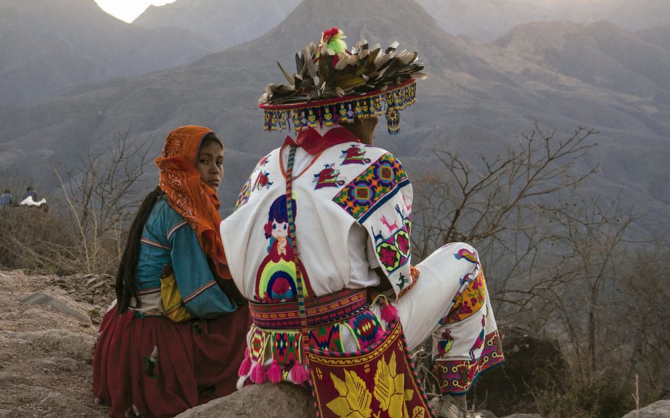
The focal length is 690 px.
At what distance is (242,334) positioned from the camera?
10.5ft

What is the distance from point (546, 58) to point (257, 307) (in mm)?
82535

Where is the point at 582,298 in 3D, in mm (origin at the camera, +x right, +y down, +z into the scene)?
(4759, 1724, 13327)

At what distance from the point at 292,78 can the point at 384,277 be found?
0.75m

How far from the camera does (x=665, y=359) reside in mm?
11670

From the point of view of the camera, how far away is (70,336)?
385cm

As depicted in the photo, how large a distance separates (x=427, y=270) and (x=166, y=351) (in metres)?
1.37

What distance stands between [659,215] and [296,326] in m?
42.7

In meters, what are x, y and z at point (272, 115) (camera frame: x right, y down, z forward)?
(-0.22, -0.32, 2.38)

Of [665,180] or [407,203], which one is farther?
[665,180]

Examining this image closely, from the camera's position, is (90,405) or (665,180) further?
(665,180)

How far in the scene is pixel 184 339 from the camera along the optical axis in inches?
124

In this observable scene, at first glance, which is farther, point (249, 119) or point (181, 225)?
point (249, 119)

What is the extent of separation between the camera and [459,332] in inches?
97.0

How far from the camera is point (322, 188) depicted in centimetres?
213

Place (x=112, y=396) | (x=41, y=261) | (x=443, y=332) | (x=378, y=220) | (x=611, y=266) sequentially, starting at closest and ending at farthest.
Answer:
(x=378, y=220) < (x=443, y=332) < (x=112, y=396) < (x=41, y=261) < (x=611, y=266)

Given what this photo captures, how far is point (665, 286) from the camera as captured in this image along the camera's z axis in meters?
13.3

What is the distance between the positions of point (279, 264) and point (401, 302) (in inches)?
17.5

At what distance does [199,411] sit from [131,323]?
113 cm

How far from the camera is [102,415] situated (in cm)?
305

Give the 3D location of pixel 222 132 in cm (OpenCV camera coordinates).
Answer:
(-842, -576, 5202)

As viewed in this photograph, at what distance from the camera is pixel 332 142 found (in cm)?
225

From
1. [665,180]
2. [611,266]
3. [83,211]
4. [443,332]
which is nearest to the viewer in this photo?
[443,332]
